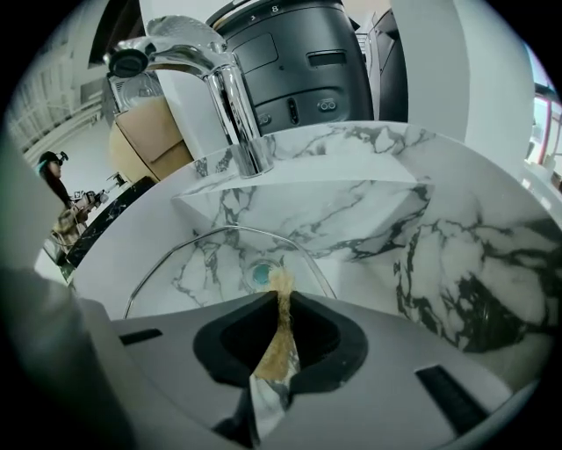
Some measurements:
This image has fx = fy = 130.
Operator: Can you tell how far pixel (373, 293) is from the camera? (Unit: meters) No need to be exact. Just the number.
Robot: 0.14
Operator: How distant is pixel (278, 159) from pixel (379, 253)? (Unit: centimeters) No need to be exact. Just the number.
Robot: 19
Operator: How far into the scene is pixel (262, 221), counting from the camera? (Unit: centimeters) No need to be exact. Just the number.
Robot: 18
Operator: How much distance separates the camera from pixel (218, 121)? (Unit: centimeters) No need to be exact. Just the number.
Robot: 55
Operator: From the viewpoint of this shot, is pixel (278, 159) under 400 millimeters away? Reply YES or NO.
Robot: YES.
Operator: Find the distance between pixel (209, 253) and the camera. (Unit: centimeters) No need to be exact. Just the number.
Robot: 27
